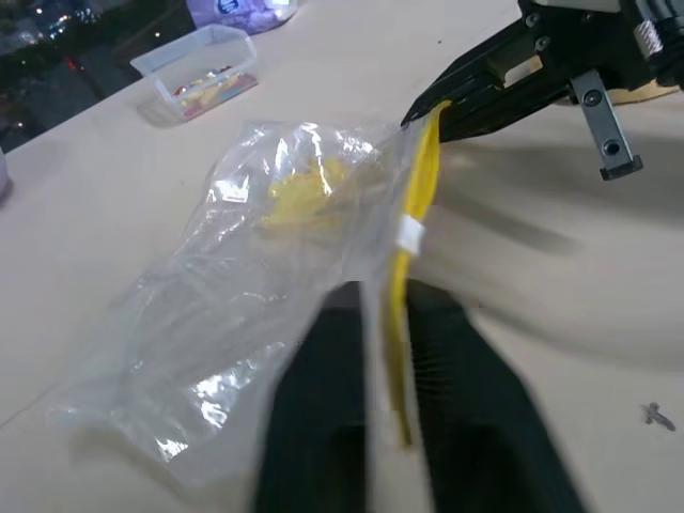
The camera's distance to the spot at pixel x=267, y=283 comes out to 7.7 in.
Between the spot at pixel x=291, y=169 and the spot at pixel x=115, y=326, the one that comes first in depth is the spot at pixel x=115, y=326.
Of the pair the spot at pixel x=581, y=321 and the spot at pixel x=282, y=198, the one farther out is the spot at pixel x=282, y=198.
